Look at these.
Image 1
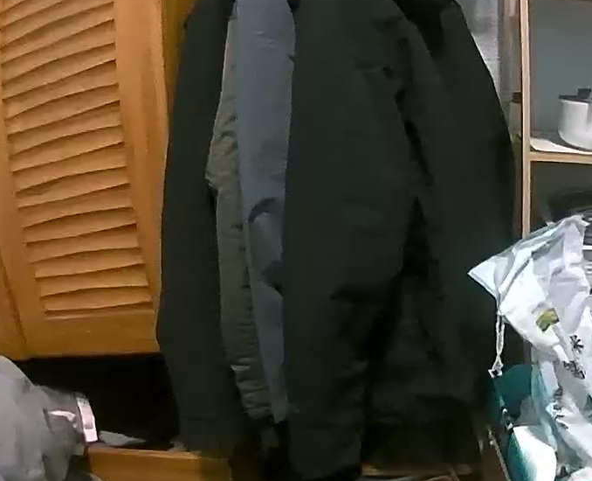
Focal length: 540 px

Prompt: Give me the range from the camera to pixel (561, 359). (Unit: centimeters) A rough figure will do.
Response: Approximately 58cm.

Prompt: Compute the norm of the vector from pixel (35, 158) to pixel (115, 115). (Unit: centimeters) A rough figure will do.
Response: Approximately 17cm.

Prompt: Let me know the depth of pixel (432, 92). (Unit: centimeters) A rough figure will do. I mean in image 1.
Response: Approximately 67cm.

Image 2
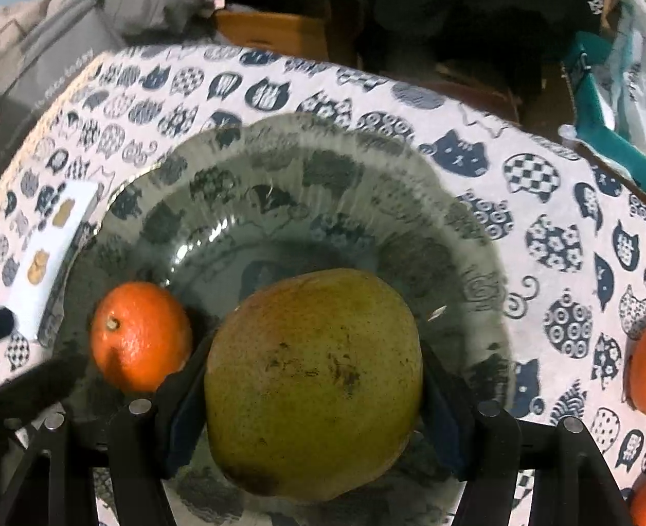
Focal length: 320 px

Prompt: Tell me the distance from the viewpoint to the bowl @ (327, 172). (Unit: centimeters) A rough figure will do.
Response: Approximately 20cm.

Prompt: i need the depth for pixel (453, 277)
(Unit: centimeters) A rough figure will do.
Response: Approximately 16cm.

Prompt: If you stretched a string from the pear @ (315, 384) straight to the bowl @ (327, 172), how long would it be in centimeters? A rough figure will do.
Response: Approximately 16cm.

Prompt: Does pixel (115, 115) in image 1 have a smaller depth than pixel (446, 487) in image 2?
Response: No.

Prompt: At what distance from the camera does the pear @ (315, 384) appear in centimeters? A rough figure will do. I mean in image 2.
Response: Approximately 8cm.

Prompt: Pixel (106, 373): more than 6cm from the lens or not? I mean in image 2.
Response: Yes.

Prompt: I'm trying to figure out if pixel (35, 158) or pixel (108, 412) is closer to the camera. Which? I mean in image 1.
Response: Pixel (35, 158).

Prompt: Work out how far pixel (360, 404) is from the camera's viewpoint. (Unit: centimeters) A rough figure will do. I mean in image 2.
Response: Approximately 8cm.

